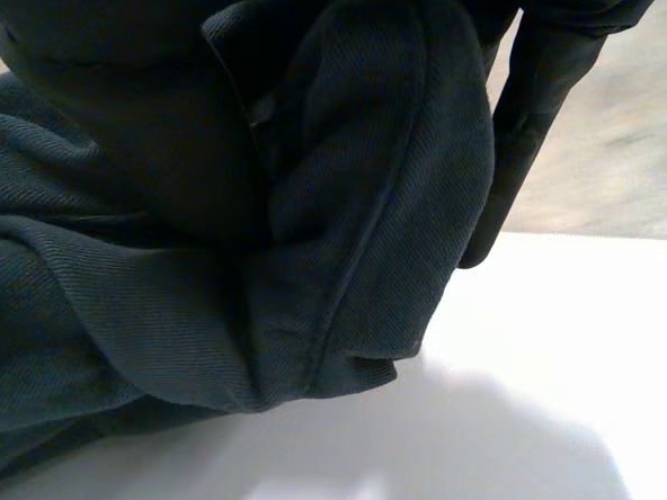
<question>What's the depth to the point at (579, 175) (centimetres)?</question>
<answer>49.5 centimetres</answer>
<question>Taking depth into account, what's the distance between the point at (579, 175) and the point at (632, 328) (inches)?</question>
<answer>11.6 inches</answer>
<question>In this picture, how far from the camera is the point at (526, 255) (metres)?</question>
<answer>0.422 metres</answer>
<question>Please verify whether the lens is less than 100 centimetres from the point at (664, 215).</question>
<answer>yes</answer>
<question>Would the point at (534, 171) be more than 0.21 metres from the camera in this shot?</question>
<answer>yes</answer>
